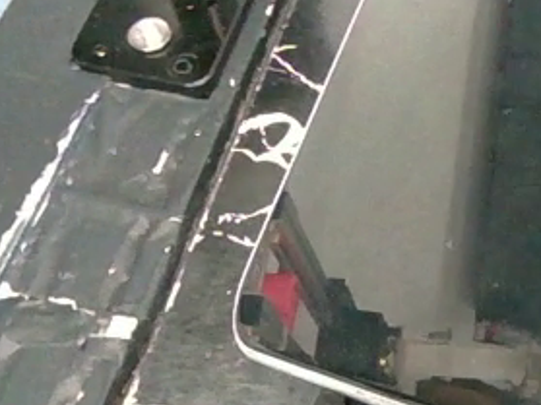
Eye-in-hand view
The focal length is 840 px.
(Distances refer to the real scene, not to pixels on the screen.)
Euclidean distance point <158, 394> to point <74, 31>: 19.0 cm
point <173, 64> depth (from camera): 41.2 cm
viewer distance to point <158, 394>: 33.6 cm
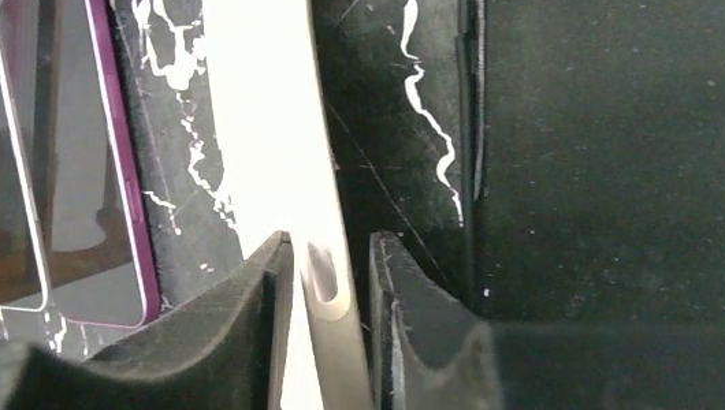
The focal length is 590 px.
Euclidean distance point <502, 148> to point <467, 43>: 2.7 cm
point <502, 148> depth (from camera): 14.6 cm
viewer distance to point <467, 43>: 14.0 cm
